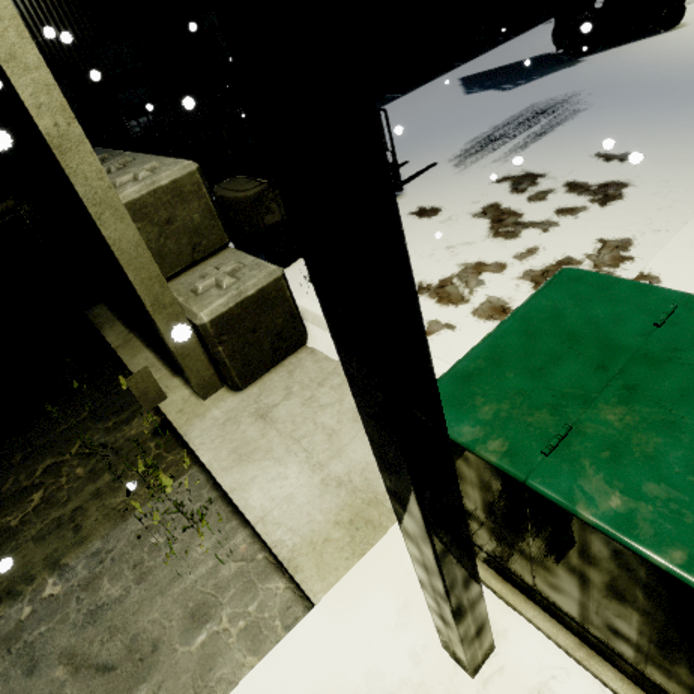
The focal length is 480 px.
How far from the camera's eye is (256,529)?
3.57m

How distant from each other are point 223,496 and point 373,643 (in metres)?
2.19

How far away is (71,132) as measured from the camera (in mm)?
3295

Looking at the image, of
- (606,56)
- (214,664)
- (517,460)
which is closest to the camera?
(517,460)

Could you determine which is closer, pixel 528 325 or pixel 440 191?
pixel 528 325

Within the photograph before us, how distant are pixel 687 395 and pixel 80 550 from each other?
4.73 meters

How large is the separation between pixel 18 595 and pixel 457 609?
4.08m

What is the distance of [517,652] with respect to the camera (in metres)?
2.39

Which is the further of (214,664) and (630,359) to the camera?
(214,664)

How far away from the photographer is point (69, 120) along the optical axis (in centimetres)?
326

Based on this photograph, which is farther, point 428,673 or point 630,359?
point 428,673

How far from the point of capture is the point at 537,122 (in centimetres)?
815

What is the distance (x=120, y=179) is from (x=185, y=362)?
6.52ft

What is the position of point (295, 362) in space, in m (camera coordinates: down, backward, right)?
(0.14, -4.95, -0.55)

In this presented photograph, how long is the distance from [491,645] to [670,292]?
1884 millimetres

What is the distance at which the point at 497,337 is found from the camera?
249 cm

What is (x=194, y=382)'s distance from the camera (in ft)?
15.4

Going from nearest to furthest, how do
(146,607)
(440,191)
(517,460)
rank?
(517,460)
(146,607)
(440,191)

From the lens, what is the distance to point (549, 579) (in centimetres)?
218

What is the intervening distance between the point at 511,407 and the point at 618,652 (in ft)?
3.48

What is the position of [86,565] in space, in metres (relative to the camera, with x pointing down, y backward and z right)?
(1.87, -4.21, -2.27)

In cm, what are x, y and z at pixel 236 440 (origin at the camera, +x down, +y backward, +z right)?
(82, -431, -100)

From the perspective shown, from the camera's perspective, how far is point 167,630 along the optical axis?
3.53 m
